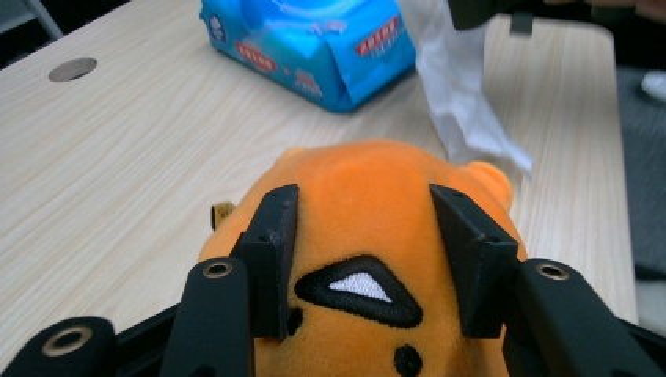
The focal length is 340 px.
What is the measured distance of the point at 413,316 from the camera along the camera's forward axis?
8.1cm

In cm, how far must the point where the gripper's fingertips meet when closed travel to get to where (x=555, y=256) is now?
14.4

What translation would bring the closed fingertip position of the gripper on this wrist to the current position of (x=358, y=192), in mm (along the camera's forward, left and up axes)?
(-10, 2, 5)

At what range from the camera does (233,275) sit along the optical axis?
0.218 feet

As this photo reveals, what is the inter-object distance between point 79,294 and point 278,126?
17.5cm

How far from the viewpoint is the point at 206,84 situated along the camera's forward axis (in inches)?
12.91

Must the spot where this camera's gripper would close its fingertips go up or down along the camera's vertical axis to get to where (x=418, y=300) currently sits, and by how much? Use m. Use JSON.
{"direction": "down", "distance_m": 0.021}

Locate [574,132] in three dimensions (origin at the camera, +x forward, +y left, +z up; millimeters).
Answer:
(253, -182, 41)

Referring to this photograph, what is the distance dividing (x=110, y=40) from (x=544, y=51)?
48.1 cm

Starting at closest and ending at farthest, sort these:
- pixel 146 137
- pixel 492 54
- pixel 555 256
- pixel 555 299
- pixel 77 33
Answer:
1. pixel 555 299
2. pixel 555 256
3. pixel 146 137
4. pixel 492 54
5. pixel 77 33

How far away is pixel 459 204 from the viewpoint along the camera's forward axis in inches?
3.51

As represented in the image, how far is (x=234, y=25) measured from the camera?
0.307 meters

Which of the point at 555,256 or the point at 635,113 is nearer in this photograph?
the point at 555,256

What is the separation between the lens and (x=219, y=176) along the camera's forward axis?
0.249 meters

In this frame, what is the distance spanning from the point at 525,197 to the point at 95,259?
276mm

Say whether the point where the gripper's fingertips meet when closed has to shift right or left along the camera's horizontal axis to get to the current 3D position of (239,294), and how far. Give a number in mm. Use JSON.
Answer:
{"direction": "left", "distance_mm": 27}

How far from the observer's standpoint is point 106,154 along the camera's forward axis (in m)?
0.273

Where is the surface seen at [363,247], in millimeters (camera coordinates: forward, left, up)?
(90, -9, -16)

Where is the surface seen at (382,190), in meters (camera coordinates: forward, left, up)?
(0.103, -0.015, -0.001)

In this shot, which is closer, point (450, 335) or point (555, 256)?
point (450, 335)

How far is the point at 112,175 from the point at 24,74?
231 millimetres

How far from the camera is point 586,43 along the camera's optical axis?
1.077ft

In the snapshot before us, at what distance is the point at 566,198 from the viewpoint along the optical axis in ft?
0.708

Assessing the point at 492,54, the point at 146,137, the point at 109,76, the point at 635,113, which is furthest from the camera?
the point at 635,113

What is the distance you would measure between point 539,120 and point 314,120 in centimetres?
17.7

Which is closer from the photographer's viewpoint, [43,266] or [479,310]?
[479,310]

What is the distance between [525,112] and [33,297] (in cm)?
36.0
